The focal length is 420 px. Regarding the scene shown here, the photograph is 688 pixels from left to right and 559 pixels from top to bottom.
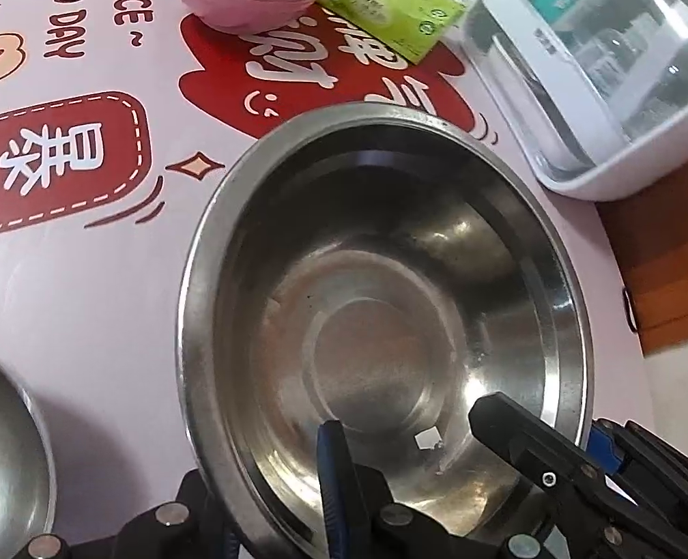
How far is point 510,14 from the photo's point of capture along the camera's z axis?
33.6 centimetres

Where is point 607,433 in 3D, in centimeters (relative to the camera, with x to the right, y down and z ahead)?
(10.9, 5.6, 13.7)

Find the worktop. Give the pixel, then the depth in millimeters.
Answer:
[21, 291], 171 millimeters

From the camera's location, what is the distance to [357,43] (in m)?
0.352

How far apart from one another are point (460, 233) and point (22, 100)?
281 millimetres

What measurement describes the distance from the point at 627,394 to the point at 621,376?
22 mm

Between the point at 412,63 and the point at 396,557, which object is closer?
the point at 396,557

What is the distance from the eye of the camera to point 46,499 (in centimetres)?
10.8

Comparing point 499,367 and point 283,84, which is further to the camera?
point 283,84

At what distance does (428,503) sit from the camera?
0.436 ft

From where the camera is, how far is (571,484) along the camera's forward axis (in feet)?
0.336

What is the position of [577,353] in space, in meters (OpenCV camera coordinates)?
(0.091, 0.025, 0.142)

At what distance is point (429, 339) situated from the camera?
0.157 m

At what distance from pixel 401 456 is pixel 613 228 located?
1.516 ft

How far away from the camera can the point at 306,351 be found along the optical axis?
5.23 inches

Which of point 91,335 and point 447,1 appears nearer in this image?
point 91,335

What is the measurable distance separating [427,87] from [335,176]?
291mm

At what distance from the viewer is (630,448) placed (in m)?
0.132
